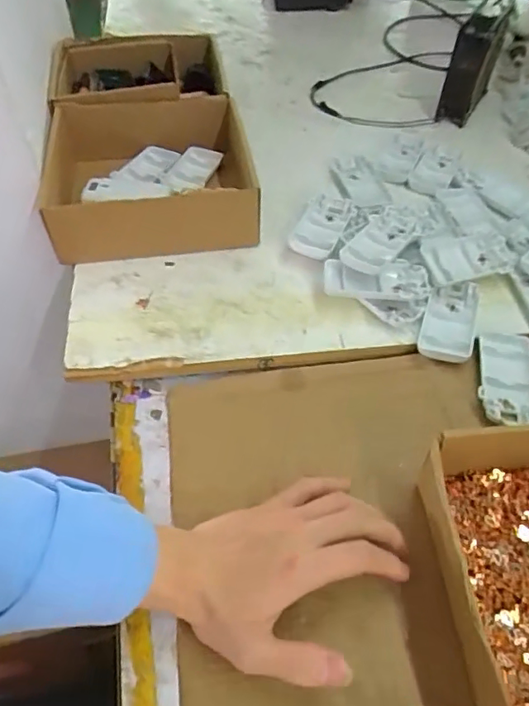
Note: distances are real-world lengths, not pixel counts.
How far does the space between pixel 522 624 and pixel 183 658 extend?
21.4cm

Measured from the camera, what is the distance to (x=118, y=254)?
0.540 meters

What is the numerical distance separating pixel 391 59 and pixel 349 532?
2.488 feet

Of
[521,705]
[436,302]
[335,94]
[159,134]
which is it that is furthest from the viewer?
[335,94]

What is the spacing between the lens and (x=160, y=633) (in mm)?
359

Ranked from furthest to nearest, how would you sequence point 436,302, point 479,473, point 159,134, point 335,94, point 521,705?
point 335,94
point 159,134
point 436,302
point 479,473
point 521,705

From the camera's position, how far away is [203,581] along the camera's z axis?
32.9 cm

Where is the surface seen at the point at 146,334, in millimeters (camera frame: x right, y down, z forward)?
(-106, -17, 488)

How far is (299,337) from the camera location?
0.495 meters

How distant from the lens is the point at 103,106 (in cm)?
61.5

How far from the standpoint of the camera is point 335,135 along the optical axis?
2.303ft

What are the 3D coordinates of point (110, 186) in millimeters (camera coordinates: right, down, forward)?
(-166, -180, 585)

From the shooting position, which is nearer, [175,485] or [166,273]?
[175,485]

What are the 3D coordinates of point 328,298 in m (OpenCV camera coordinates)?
(0.060, -0.051, 0.511)

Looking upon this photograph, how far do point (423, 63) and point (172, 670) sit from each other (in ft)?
2.778

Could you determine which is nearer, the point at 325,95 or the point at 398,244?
the point at 398,244

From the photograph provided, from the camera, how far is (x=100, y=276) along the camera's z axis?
53.4 cm

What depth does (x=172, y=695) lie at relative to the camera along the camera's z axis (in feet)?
1.100

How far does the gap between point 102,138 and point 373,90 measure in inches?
15.63

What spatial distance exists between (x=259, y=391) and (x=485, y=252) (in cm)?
27.0

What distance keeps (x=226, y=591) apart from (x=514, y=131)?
0.655m

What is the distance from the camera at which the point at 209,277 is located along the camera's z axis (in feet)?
1.767
